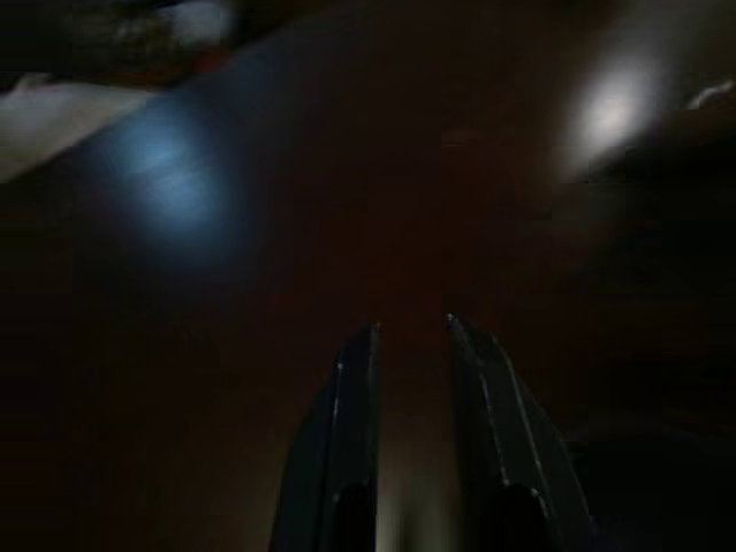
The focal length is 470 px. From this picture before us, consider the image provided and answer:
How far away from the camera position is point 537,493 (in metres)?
0.065

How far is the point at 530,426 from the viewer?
0.074m

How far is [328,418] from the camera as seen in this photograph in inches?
3.03

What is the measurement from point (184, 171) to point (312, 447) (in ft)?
1.131

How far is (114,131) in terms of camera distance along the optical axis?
410 millimetres

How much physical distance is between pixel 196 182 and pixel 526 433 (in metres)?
0.342

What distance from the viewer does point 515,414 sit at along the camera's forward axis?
0.075 metres

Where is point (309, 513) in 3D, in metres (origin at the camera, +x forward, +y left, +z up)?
(0.064, 0.008, -0.032)

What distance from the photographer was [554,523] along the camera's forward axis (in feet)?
0.205

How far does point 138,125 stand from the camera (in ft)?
1.365

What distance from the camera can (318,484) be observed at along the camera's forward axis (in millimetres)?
67

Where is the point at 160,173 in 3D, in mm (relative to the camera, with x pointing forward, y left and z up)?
(370, 163, 81)

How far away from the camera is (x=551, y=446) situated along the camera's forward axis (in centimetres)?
7.2

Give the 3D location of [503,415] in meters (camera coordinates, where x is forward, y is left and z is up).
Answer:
(0.075, -0.022, -0.022)
